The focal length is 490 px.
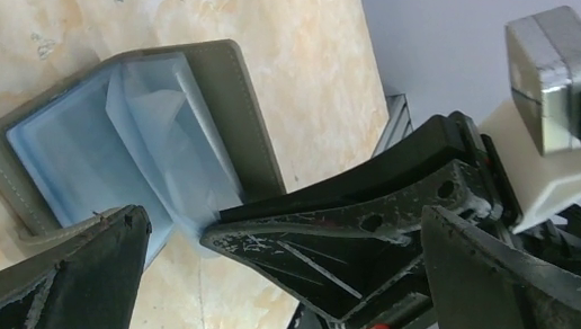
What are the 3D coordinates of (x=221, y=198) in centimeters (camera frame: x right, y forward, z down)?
(-3.3, 23.0, 1.6)

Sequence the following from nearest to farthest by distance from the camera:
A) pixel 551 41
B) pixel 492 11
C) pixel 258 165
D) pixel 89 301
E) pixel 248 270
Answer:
pixel 89 301 → pixel 551 41 → pixel 258 165 → pixel 248 270 → pixel 492 11

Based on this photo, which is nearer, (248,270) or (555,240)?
(555,240)

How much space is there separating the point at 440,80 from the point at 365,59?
156mm

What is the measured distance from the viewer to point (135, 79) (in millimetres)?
206

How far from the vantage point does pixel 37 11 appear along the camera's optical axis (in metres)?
0.213

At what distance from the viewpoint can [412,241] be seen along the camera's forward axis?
0.203 m

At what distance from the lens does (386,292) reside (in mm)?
219

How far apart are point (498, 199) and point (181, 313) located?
190 millimetres

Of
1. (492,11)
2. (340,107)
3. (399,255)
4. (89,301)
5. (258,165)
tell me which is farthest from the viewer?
(492,11)

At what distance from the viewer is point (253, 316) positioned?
35.1cm

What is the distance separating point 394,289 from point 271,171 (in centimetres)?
7.7

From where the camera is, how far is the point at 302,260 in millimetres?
227

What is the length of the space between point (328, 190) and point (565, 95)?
0.101m

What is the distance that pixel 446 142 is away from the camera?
20.0 centimetres

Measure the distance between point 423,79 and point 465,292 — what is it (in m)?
0.634

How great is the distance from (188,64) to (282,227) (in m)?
0.082

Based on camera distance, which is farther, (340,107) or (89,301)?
(340,107)

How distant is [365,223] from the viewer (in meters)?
0.202

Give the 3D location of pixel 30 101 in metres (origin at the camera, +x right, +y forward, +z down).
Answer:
(-0.113, 0.209, -0.027)

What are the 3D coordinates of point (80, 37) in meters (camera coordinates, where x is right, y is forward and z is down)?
(-0.102, 0.233, -0.062)

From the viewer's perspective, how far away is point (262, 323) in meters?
0.361

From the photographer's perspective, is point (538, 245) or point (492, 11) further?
point (492, 11)
